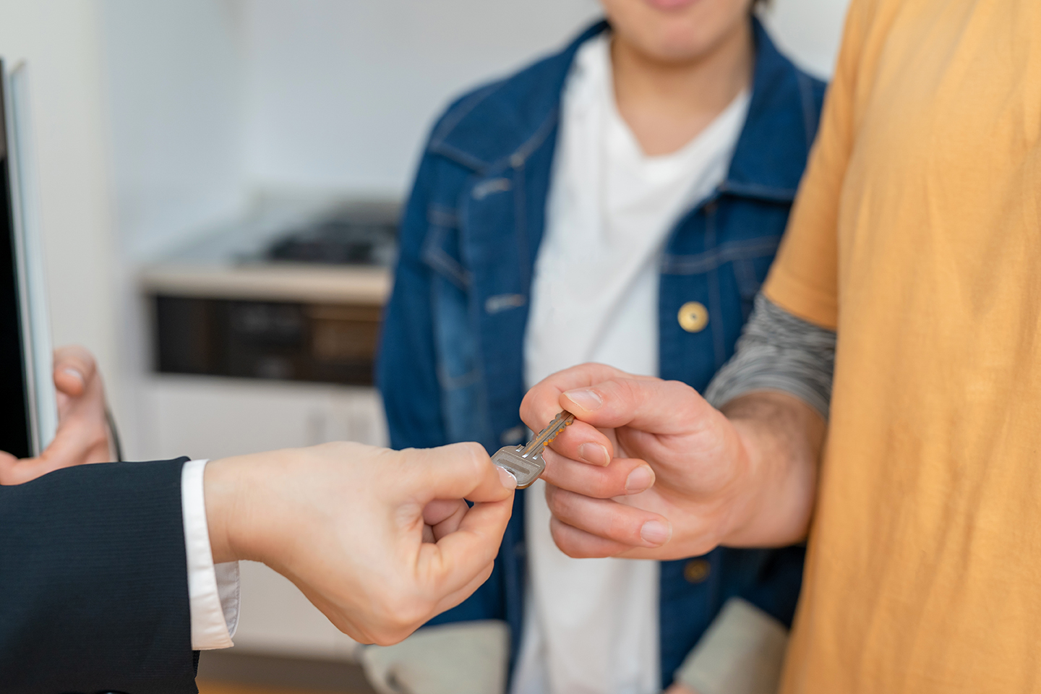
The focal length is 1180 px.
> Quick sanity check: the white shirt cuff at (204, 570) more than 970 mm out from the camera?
no
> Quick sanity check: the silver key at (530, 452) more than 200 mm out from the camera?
yes
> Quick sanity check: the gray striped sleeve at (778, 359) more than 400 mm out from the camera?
yes
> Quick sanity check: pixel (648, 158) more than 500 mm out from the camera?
yes
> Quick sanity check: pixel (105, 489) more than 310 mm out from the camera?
yes
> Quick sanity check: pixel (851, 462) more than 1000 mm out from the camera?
no
